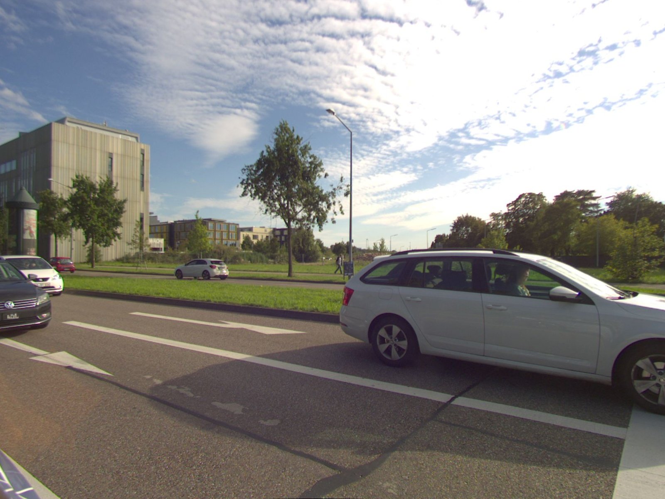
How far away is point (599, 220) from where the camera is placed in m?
71.0

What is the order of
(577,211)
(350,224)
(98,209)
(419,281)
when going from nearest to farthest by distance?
1. (419,281)
2. (350,224)
3. (98,209)
4. (577,211)

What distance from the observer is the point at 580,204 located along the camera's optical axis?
76.4 m

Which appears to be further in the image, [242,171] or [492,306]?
[242,171]

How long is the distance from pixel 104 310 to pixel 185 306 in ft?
7.05

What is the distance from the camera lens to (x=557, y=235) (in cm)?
7833

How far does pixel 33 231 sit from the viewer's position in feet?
80.4

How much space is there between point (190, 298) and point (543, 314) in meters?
10.0

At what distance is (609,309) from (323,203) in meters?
24.5

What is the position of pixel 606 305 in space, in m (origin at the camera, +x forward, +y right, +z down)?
(4.07, 2.63, 0.53)

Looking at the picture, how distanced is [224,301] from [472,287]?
7.71 m

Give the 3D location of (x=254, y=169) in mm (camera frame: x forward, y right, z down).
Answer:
(31122, -5901, -5898)

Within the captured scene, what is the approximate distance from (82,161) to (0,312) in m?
77.2

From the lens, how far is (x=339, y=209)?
2976 centimetres

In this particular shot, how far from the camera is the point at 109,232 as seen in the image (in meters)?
45.8

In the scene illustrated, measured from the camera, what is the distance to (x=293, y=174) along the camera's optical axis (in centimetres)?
2761

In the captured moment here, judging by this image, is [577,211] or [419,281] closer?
[419,281]

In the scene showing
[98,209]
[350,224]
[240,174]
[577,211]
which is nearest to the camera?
[350,224]

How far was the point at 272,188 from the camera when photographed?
106ft

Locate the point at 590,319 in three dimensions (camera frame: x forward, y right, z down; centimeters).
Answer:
(402, 244, 65)

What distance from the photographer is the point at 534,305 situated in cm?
435

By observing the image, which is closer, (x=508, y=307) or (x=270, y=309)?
(x=508, y=307)

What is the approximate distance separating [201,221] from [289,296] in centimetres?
2541
